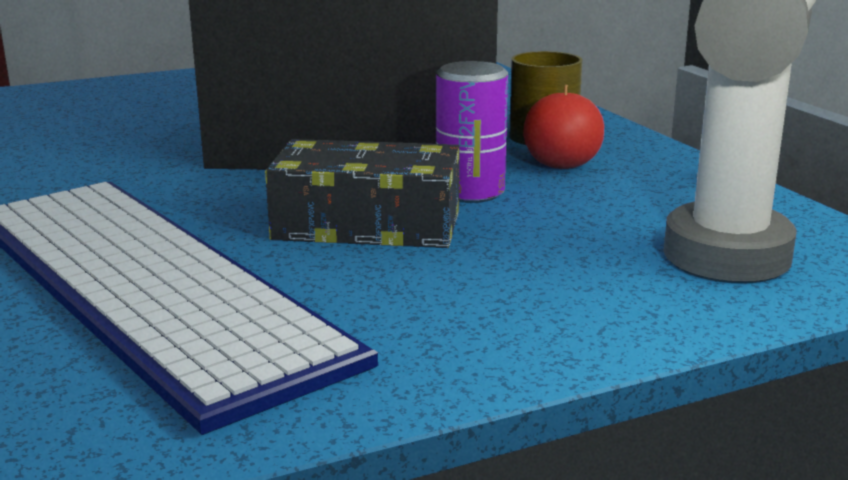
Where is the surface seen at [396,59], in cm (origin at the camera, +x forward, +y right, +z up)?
(101.0, -2.7, 17.7)

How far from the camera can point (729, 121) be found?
2.554 feet

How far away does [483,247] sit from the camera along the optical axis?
874mm

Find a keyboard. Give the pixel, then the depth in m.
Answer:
[177,306], 0.734 m

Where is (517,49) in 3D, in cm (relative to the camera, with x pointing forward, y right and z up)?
(404.9, 36.7, 74.9)

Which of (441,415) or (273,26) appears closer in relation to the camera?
(441,415)

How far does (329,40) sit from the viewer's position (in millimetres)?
1007

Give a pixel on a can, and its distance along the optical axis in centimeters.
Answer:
[474, 125], 93.8 centimeters

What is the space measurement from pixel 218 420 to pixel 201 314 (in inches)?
4.94

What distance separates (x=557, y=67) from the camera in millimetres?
1096

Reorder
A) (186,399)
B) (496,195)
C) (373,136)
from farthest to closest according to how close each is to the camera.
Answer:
1. (373,136)
2. (496,195)
3. (186,399)

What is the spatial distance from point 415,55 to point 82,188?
1.118ft

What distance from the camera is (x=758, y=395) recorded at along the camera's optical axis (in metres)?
2.423

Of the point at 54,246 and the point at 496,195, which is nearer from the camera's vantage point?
the point at 54,246

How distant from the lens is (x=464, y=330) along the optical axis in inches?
28.94

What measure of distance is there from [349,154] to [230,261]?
0.508ft

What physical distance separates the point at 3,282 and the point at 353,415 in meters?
0.348

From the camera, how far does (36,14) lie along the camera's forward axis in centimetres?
439.2

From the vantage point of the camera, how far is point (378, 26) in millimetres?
999
